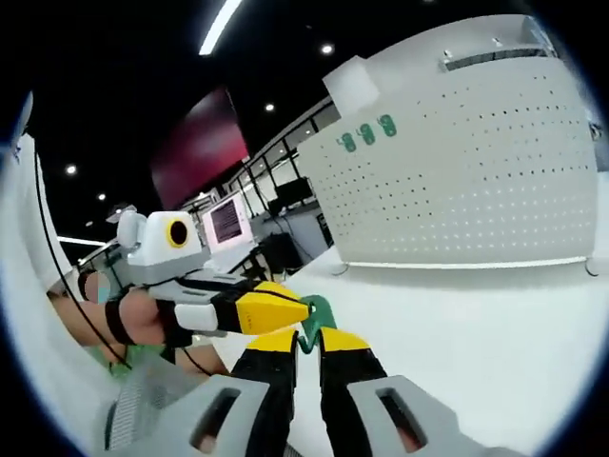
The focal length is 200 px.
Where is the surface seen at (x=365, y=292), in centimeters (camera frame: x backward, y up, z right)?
(-42.0, -12.6, 12.8)

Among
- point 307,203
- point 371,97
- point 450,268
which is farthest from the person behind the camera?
point 307,203

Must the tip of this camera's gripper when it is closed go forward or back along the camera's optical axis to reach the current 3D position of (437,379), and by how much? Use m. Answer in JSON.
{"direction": "forward", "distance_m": 0.033}

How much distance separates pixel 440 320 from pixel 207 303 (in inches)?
12.55

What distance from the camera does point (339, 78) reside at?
7.311ft

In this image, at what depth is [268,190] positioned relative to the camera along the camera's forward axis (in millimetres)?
5577

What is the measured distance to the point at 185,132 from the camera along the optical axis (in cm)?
64.7

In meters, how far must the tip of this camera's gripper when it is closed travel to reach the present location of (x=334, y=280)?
0.414

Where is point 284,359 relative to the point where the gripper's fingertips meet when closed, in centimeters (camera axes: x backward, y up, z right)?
(5.8, 0.5, -2.1)

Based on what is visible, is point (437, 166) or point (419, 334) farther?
point (437, 166)

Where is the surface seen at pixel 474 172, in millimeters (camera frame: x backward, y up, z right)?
(-244, 108, 285)

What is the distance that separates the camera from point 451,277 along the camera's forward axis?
323 millimetres

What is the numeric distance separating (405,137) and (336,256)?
18.07 inches

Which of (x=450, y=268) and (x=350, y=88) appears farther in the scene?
(x=350, y=88)

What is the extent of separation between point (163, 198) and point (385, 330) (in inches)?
40.59

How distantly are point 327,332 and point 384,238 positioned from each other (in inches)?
15.50

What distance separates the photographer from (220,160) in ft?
2.114

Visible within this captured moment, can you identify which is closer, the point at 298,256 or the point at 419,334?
the point at 419,334

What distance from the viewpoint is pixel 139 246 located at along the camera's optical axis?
0.438 ft

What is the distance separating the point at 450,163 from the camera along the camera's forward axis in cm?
27.2

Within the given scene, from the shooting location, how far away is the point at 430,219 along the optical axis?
13.71 inches

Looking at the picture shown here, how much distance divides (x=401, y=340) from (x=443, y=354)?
77 mm

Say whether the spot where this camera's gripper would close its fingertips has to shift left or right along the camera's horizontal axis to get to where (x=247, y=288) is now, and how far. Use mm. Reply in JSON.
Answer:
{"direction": "left", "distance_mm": 61}

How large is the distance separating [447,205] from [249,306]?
36.8 cm

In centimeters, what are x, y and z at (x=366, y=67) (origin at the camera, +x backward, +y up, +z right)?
(-195.1, 231.6, 81.0)

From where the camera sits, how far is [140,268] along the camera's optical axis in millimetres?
126

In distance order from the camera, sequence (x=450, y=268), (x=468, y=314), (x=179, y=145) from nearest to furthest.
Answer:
(x=468, y=314)
(x=450, y=268)
(x=179, y=145)
